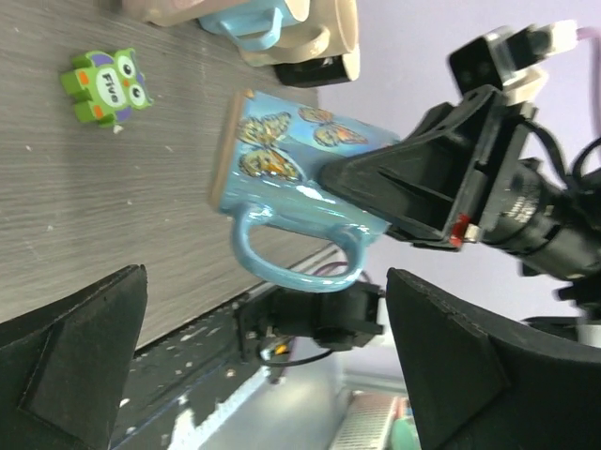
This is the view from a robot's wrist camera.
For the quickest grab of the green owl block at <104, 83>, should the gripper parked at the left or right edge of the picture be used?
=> Left
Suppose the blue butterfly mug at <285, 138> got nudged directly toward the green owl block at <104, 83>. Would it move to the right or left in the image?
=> Left
